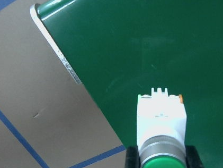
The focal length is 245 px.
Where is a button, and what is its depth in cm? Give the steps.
Position in the image: (161, 131)
Opposite edges: (136, 140), (184, 139)
Apparent size = sqrt((184 - 136)^2 + (140 - 139)^2) = 48 px
True size: about 2.9 cm
Distance = focal length * true size / apparent size = 245 * 2.9 / 48 = 14.8 cm
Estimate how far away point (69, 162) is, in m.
0.37
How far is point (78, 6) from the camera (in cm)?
21.0
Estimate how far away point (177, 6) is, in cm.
20.9
